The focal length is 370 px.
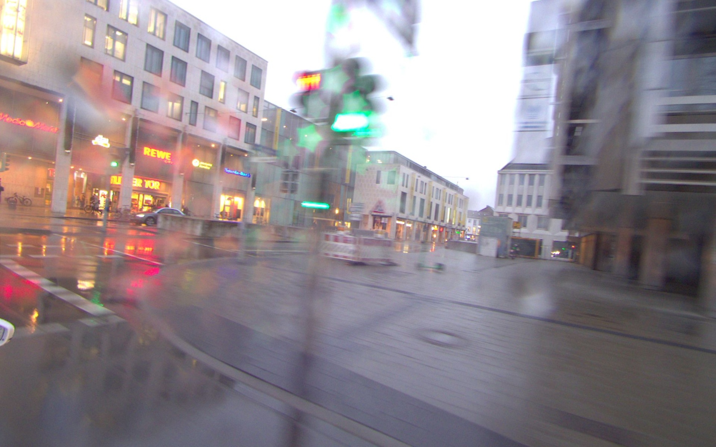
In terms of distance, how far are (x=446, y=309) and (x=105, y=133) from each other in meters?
40.3

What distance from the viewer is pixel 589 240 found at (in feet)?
118

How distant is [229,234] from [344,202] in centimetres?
689

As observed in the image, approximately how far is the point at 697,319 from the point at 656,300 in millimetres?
2943

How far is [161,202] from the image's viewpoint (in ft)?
144

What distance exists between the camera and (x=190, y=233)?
18.4 metres

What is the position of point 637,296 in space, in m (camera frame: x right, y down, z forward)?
(9.72, 2.13, 12.85)

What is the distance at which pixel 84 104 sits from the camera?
3159cm

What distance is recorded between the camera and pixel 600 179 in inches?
423

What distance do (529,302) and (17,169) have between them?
1669 inches

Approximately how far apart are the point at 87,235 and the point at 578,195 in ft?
69.4

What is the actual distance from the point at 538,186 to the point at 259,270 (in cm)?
5750

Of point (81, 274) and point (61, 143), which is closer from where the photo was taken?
point (81, 274)

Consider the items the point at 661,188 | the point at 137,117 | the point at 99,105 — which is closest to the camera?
the point at 661,188

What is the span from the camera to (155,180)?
138 feet

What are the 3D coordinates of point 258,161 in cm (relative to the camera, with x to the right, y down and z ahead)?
(-306, -212, 1121)

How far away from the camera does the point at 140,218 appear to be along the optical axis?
2551 centimetres

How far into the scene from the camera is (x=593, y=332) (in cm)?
671

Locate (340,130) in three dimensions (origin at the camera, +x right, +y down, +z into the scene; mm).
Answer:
(-204, -1046, 3892)

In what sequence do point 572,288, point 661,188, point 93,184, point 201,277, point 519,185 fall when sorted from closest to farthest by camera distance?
point 201,277
point 661,188
point 572,288
point 93,184
point 519,185

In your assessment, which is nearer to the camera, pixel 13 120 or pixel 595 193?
pixel 595 193

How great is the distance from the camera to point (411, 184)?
245 feet

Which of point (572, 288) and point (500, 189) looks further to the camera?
point (500, 189)
